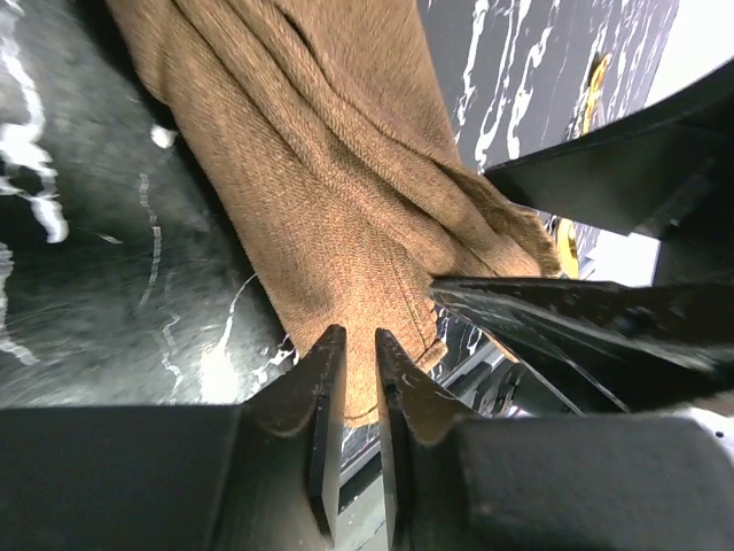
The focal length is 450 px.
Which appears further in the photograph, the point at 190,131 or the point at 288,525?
the point at 190,131

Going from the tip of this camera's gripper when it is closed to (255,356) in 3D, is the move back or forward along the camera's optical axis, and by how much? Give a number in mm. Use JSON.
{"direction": "forward", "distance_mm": 22}

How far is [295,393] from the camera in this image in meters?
0.088

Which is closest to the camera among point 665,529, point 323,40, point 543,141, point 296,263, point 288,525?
point 665,529

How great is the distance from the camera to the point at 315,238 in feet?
0.459

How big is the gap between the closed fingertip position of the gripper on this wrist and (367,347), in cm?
3.6

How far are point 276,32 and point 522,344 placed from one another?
0.432 feet

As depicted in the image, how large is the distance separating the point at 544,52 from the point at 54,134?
0.898 feet

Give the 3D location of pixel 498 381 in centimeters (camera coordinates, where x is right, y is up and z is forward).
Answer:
(12.7, -10.0, 43.6)

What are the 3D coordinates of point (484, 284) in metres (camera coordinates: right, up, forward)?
(0.040, -0.001, 0.155)

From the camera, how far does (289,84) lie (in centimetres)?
11.1

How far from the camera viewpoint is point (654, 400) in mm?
134

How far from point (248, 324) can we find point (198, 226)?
4.5 centimetres

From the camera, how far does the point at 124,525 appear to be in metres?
0.029

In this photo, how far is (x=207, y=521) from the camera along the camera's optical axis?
36 millimetres

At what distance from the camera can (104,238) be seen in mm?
112

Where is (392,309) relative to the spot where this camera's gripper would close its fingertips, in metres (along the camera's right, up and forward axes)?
(0.012, 0.007, 0.035)

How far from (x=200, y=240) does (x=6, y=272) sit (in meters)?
0.048

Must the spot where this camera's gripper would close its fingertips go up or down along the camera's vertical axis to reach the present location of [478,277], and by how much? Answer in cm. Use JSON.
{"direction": "up", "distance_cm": 2.0}

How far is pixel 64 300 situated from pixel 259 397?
0.062 meters

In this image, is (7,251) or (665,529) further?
(7,251)

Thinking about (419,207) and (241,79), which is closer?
(241,79)

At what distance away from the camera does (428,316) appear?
20.2 cm

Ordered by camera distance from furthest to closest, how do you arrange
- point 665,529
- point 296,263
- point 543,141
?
1. point 543,141
2. point 296,263
3. point 665,529

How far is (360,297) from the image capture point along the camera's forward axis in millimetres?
168

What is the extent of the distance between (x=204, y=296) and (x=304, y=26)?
3.31 inches

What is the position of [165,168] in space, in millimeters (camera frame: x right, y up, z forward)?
(-54, 30, 118)
